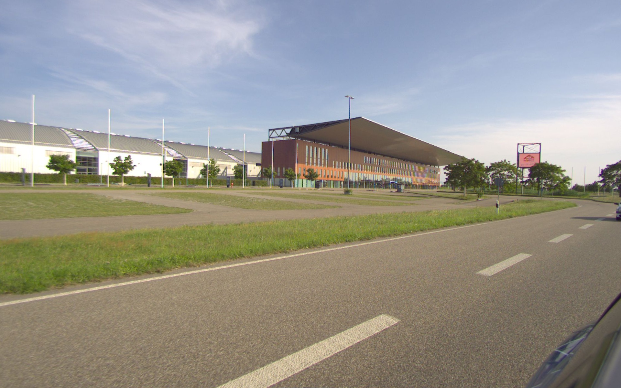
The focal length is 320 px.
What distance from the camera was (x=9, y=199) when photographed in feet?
85.4

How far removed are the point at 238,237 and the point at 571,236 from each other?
10886 mm

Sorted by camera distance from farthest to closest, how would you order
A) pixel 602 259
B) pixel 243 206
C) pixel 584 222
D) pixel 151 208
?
pixel 243 206 > pixel 151 208 > pixel 584 222 > pixel 602 259

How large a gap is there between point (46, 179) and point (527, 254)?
77.6 m

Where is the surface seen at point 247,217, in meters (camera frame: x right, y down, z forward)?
(-3.90, 1.75, 21.45)

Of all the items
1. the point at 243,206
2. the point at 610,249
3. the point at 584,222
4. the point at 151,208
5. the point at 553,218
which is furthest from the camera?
the point at 243,206

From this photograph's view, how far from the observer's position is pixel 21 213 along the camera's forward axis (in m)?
18.7

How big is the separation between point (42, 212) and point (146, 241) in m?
16.2

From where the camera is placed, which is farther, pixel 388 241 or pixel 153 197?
pixel 153 197

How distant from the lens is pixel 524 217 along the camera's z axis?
18691 millimetres

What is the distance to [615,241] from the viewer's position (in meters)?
9.83

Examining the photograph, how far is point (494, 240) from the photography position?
9808 mm

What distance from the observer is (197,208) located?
25415mm

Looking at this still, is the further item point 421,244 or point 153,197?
point 153,197

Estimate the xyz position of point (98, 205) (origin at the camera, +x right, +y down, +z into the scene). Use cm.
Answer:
(-1592, 112, 2463)

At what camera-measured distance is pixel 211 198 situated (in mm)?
37987

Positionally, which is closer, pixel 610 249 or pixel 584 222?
pixel 610 249

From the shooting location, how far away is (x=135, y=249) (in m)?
7.53

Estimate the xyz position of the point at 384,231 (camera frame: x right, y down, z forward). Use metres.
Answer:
(2.70, 1.36, 11.10)

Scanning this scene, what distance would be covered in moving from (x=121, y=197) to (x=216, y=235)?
2818 cm

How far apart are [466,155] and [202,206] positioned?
218ft

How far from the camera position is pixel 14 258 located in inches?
268

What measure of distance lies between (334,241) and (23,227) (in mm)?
14867
